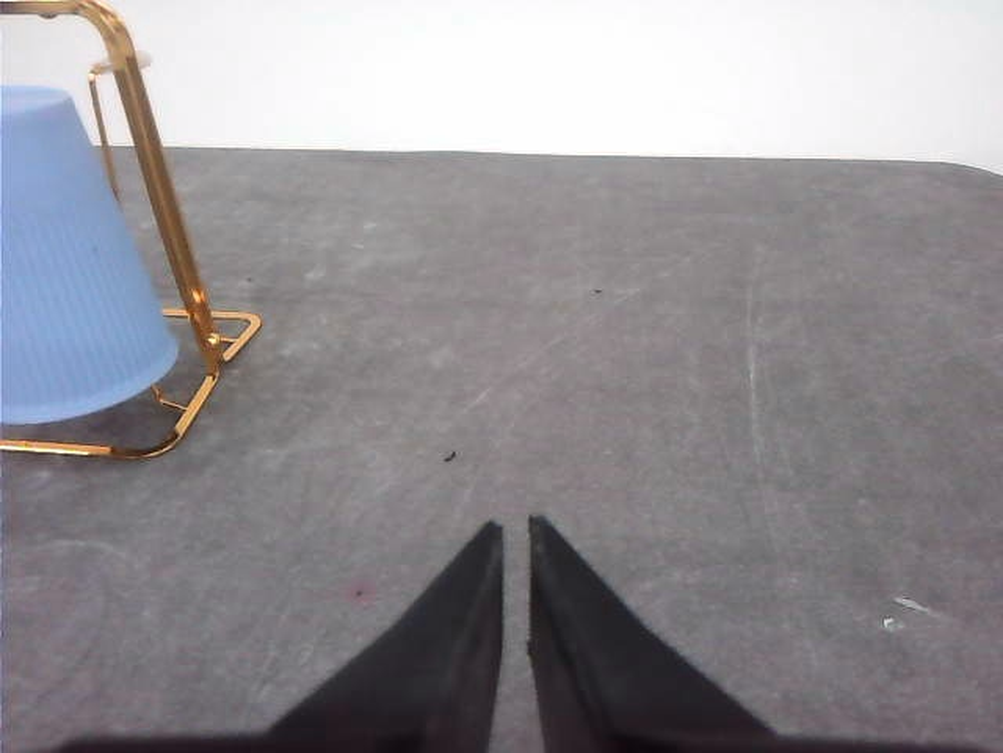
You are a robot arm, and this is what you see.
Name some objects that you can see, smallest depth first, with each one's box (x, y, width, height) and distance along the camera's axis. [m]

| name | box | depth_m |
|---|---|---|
| blue lampshade | [0, 86, 177, 338] | 0.265 |
| gold metal stand | [0, 0, 262, 458] | 0.357 |

